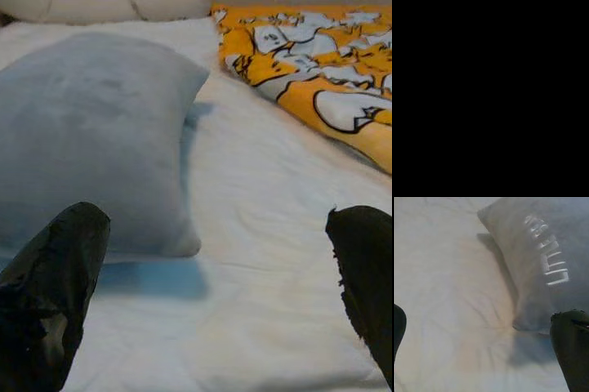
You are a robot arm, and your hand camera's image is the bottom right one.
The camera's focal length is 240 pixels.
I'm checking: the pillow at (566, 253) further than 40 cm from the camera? No
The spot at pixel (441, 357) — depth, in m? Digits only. 0.310
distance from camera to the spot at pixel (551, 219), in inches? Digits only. 13.2
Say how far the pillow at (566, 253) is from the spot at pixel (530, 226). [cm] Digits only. 9.0
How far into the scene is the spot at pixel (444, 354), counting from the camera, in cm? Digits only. 31.4
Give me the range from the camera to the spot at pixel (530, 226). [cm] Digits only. 35.2
